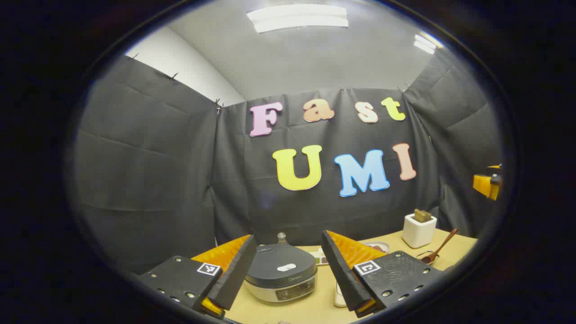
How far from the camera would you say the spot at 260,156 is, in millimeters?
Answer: 1051 mm
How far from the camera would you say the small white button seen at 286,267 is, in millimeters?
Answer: 284 mm
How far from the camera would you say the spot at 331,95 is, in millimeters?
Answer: 1121 mm
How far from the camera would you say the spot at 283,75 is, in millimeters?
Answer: 2415 mm
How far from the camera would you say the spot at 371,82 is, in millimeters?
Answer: 2229 mm
